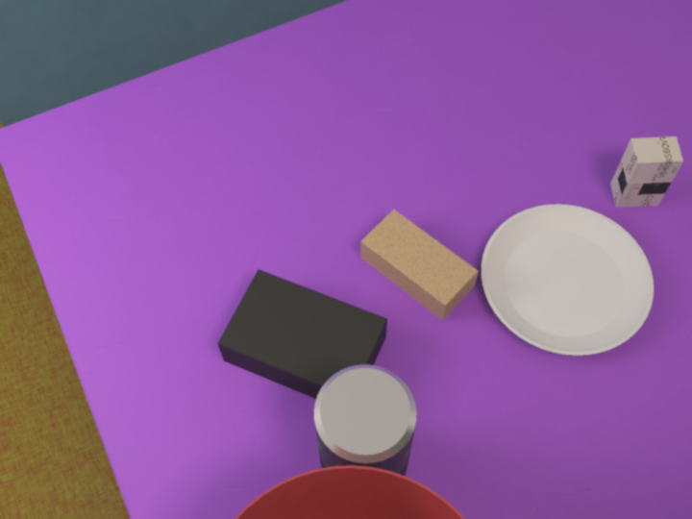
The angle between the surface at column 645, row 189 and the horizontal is 90°.
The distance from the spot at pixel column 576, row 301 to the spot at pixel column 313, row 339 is 22.6 centimetres.
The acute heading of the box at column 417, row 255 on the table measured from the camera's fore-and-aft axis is 47°.
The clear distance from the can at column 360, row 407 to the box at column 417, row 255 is 10.4 centimetres.
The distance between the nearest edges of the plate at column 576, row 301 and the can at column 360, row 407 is 12.6 centimetres.
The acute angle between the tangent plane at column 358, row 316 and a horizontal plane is 0°.
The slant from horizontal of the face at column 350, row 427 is 0°.
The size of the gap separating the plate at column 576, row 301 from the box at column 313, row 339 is 8.8 centimetres.
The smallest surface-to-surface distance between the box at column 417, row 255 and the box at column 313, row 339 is 4.3 centimetres.
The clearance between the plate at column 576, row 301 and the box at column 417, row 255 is 0.5 centimetres.
